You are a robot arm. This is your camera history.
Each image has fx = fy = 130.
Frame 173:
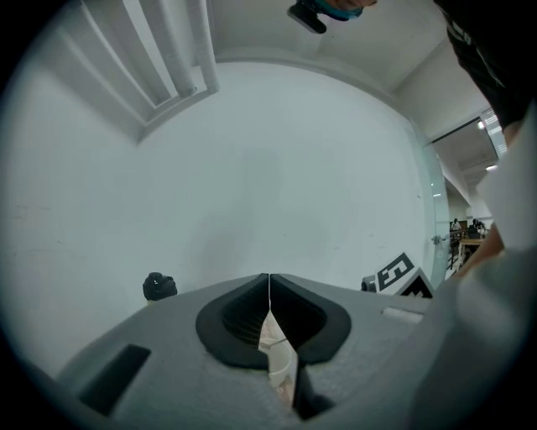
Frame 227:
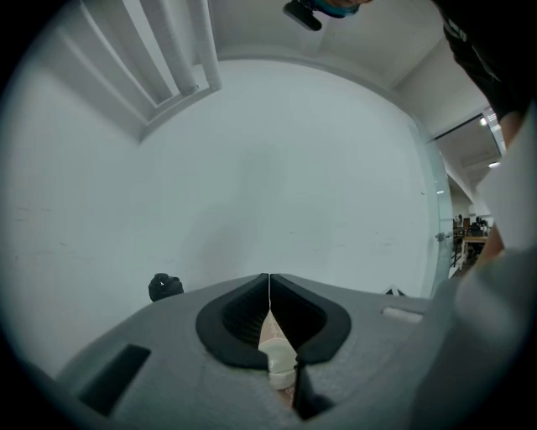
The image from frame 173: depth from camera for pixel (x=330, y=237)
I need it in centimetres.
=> 61.5cm
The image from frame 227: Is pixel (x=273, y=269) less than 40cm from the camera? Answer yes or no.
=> no
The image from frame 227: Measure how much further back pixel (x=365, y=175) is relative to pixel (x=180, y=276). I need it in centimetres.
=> 13.6cm
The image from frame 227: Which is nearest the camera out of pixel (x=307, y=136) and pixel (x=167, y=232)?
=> pixel (x=167, y=232)
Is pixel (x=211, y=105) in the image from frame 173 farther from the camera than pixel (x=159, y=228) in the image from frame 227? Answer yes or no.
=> yes
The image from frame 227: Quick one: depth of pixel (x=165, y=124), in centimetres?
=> 58.9cm
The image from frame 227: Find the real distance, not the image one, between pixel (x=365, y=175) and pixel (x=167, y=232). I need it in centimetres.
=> 116.1cm
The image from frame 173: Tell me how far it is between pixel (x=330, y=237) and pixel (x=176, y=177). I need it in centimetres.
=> 86.7cm
